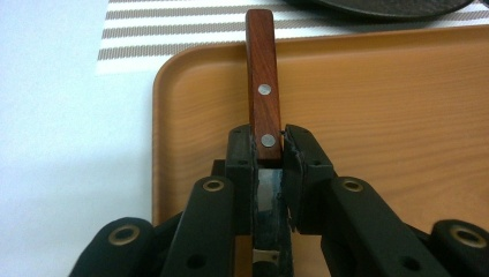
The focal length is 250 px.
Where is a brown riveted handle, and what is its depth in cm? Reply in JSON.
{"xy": [260, 29], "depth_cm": 12.4}
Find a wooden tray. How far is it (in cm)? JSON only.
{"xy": [384, 91], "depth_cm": 16.4}
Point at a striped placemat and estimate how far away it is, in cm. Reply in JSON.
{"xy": [153, 28], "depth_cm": 19.1}
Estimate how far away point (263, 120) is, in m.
0.099
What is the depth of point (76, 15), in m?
0.195
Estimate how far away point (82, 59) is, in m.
0.171
